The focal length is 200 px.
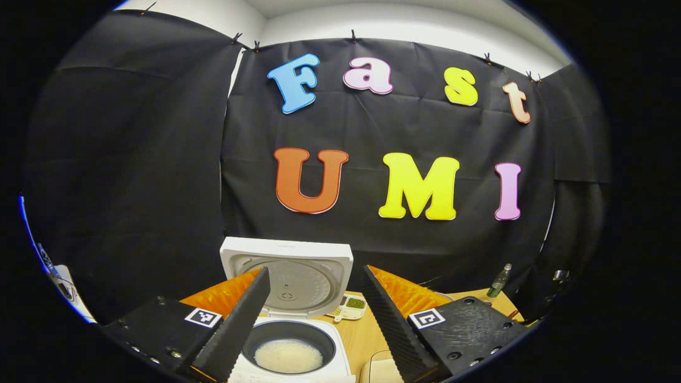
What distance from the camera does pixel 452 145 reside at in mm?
723

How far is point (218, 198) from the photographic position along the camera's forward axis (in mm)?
790

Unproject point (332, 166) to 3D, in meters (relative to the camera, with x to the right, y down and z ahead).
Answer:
(-0.034, -0.116, 0.812)

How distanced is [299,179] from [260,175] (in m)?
0.182

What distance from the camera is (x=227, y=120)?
78.7cm

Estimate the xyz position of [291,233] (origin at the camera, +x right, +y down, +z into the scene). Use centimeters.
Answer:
(-21.3, 21.2, 84.2)

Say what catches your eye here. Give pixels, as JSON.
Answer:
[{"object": "rice cooker", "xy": [293, 355]}]

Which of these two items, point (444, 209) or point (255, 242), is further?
point (444, 209)

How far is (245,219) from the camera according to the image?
0.856 metres

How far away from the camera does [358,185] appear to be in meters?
0.808

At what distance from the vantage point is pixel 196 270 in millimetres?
660

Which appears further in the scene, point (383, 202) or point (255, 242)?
point (383, 202)

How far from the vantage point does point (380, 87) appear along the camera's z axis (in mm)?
743

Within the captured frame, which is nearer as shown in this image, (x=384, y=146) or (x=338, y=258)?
(x=338, y=258)

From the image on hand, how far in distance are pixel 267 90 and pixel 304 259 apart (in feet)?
2.891

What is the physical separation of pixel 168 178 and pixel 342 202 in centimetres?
73.0

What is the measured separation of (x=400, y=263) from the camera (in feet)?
2.524

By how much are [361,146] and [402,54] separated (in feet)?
1.909
